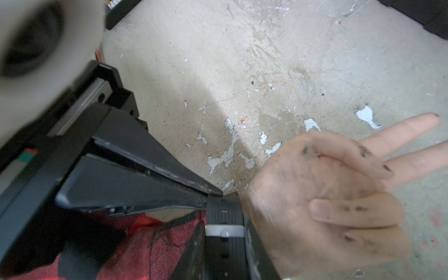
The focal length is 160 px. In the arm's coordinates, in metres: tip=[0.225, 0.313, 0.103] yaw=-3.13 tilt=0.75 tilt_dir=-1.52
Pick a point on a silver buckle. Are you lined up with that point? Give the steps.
Silver buckle: at (224, 229)
Spot straight below the gripper: (223, 229)
Error right in the image ~ 0.000 m
Error up in the image ~ 0.002 m
Image right, in the arm's axes = (cos(yaw), sin(yaw)) = (cos(-3.13), sin(-3.13)) = (-1.000, -0.012)
Image up, in the arm's axes = (-sin(yaw), cos(yaw)) = (0.012, -1.000)
Move = error right * image right + error up * image up = 0.000 * (-1.000, -0.012) + 0.002 * (0.012, -1.000) = (0.000, -0.002) m
New position = tip + move = (0.225, 0.313) + (0.000, -0.002) = (0.225, 0.311) m
Length of the move = sqrt(0.000**2 + (-0.002)**2) = 0.002 m
Lined up (within 0.02 m)? 0.002 < 0.02, so yes
